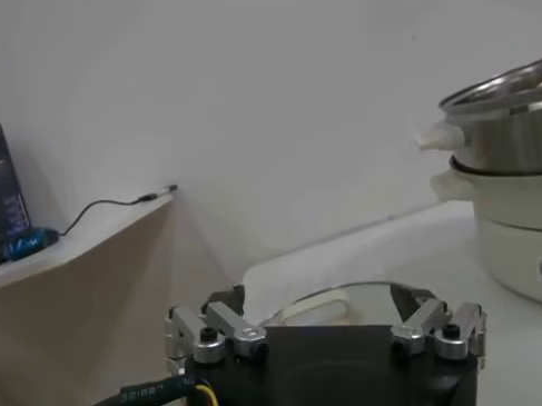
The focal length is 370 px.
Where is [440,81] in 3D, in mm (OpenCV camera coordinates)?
(319, -228, 664)

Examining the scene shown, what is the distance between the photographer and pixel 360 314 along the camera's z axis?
0.47 meters

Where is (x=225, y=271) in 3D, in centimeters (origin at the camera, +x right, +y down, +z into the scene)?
(-9.9, 15.3, 82.0)

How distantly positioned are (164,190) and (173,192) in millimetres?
27

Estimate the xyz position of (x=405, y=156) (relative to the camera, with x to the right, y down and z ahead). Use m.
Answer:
(0.268, -0.093, 0.707)

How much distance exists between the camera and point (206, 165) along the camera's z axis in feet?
2.51

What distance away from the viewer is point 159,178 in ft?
2.58

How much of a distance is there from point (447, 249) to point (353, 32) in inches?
16.65

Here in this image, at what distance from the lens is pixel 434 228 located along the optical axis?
0.62 m

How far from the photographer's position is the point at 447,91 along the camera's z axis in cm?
66.6

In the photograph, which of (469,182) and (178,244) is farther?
(178,244)

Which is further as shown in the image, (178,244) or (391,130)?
(178,244)

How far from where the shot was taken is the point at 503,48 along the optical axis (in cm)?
63.4

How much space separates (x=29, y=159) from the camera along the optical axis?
32.13 inches

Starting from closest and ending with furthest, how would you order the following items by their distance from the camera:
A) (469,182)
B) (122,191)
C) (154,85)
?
(469,182) → (154,85) → (122,191)

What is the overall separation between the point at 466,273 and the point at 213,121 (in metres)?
0.53

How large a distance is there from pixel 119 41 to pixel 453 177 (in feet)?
2.17

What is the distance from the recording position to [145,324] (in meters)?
0.88

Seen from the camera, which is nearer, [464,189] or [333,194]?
[464,189]

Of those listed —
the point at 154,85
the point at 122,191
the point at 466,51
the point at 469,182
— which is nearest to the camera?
the point at 469,182

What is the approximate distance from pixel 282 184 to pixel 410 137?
271 millimetres

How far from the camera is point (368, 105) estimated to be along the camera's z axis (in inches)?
27.27

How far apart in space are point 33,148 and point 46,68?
16.9cm
